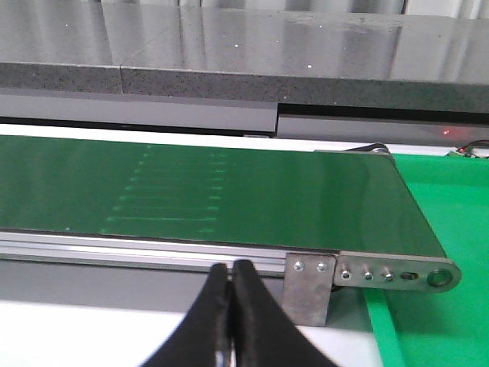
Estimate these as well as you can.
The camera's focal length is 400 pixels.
440 mm forward along the gripper axis — would that still leave it short of the green tray at column 441, row 210?
A: Yes
B: No

B

From the camera, how far is the metal bracket at column 372, row 277?
A: 269 mm
B: 130 mm
C: 557 mm
D: 63 mm

A

Is the gripper more to the left than the metal bracket at column 372, row 277 is?
A: No
B: Yes

B

side-to-side offset of the green tray at column 441, row 210 from fingertips
A: 227 mm to the right
B: 227 mm to the left

A

